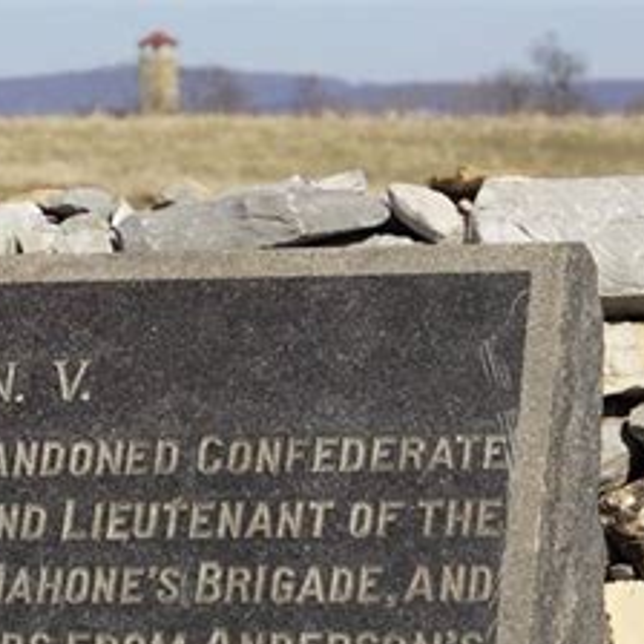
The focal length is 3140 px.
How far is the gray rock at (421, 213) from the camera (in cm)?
798.4
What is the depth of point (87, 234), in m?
8.30
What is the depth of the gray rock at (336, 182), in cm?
835.2
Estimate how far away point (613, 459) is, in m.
7.93
